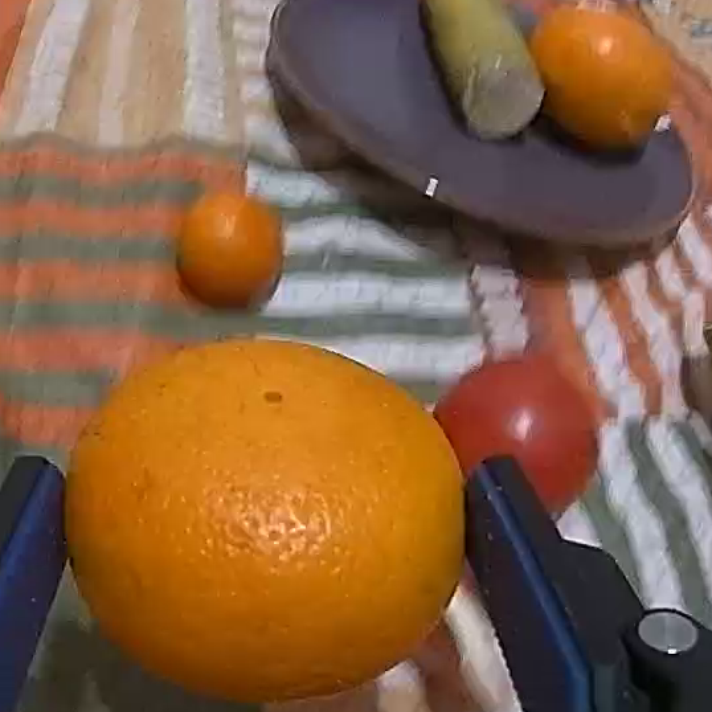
- Suppose a fan blew on the tomato at (515, 405) from the side that faces the centre of the picture. Which way would it get pushed, right or left?
= right
- If the arm on the image's right takes whichever of the two is further right, which does it take, the large orange at (257, 500) or the tomato at (515, 405)?
= the tomato
